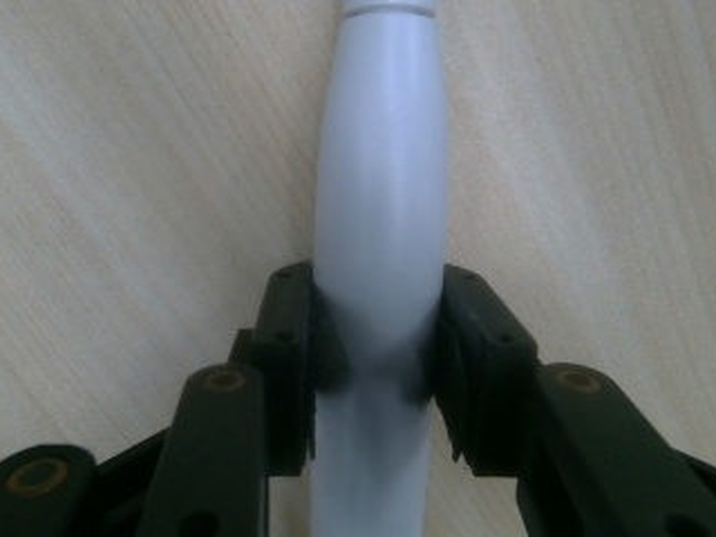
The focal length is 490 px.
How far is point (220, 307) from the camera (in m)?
0.115
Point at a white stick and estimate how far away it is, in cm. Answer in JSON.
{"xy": [383, 153], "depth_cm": 7.9}
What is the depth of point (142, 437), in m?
0.124
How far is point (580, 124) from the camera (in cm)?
10.7
